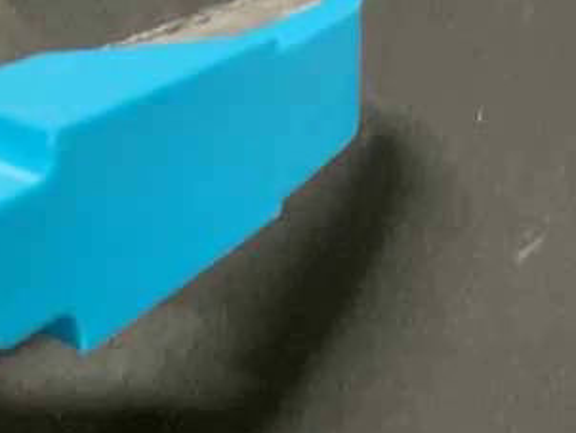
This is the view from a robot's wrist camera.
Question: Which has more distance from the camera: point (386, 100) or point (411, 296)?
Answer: Point (386, 100)

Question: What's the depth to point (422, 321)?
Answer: 18.3 centimeters

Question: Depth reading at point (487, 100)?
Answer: 21.8 centimeters

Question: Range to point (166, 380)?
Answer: 17.5 centimeters

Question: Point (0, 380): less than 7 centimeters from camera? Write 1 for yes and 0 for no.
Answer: 0

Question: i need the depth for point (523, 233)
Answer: 19.5 centimeters

